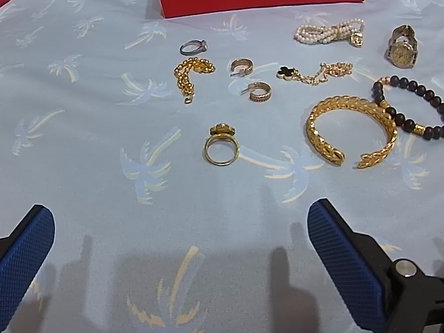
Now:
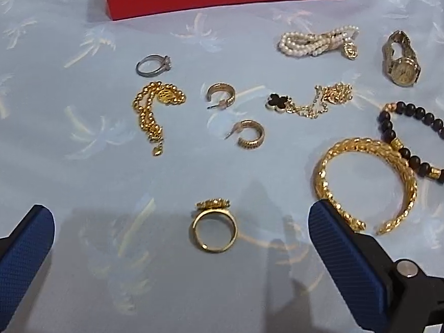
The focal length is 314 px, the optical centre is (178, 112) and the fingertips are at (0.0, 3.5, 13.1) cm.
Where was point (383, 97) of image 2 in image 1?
[380, 74]
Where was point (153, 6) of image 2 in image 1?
[198, 7]
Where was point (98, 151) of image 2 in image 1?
[144, 101]
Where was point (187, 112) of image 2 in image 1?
[214, 78]
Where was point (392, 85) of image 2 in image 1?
[392, 66]
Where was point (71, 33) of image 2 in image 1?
[131, 27]
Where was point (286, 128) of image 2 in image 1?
[290, 91]
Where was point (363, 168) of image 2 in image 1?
[351, 121]
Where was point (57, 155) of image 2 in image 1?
[112, 103]
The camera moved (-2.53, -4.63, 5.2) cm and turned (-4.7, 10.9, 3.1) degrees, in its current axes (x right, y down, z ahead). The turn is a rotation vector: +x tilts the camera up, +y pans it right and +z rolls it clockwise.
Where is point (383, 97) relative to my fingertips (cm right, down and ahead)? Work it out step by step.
Match in image 1: (380, 74)
Lens distortion: significant, but it mostly cancels in the depth
Without the rotation = (380, 74) rotated by (4.7, -10.9, -3.1) degrees = (303, 44)
Disparity in x = 303 - 383 = -80 px
Pixels from centre = 303 - 178 = 125 px
Depth = (focal length × move right - pixels from centre × move ahead) / disparity = (314 × (-2.53) - 125 × 5.2) / (-80) = (-794.42 - 650) / (-80) = -1444.42 / (-80) = 18.1 cm
Right of the camera ≈ 14.0 cm
Down from the camera ≈ -1.0 cm
Offset = (right, down, depth) - fingertips = (14.0, -1.0, 18.1) - (0.0, 3.5, 13.1) = (14.0, -4.5, 5.0) cm
Between the fingers? no
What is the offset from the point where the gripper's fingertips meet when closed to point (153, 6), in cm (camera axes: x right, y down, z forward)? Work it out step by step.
Match in image 1: (198, 7)
Lens distortion: small
Without the rotation = (198, 7) rotated by (4.7, -10.9, -3.1) degrees = (131, -23)
Disparity in y = -23 - 6 = -29 px
Pixels from centre = -23 - 112 = -135 px
Depth = (focal length × move down - pixels from centre × move ahead) / disparity = (314 × (-4.63) - (-135) × 5.2) / (-29) = (-1453.82 - (-702)) / (-29) = -751.82 / (-29) = 25.9 cm
Right of the camera ≈ -2.1 cm
Down from the camera ≈ -9.0 cm
Offset = (right, down, depth) - fingertips = (-2.1, -9.0, 25.9) - (0.0, 3.5, 13.1) = (-2.1, -12.5, 12.8) cm
Between the fingers? no
